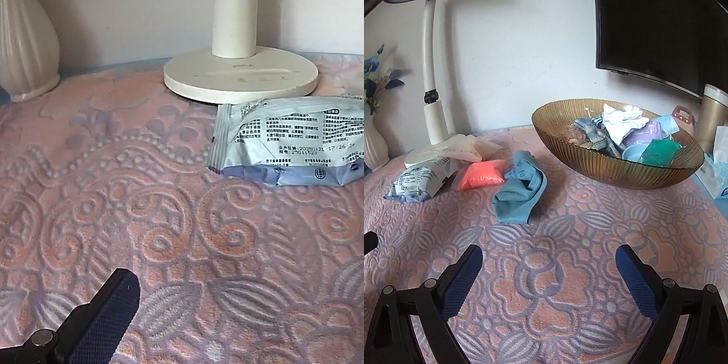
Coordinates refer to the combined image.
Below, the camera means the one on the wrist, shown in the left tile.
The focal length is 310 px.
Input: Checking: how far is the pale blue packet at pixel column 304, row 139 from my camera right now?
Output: 178 millimetres
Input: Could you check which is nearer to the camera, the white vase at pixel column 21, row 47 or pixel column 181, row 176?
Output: Pixel column 181, row 176
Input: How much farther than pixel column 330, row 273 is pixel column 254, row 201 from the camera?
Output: 43 millimetres
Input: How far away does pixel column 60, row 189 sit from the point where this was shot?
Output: 207 millimetres
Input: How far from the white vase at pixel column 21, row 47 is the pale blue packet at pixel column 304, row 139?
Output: 322 millimetres
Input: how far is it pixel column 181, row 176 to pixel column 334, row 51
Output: 326 millimetres
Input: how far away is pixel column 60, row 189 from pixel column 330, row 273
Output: 177 millimetres
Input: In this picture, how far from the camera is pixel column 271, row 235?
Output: 164 millimetres
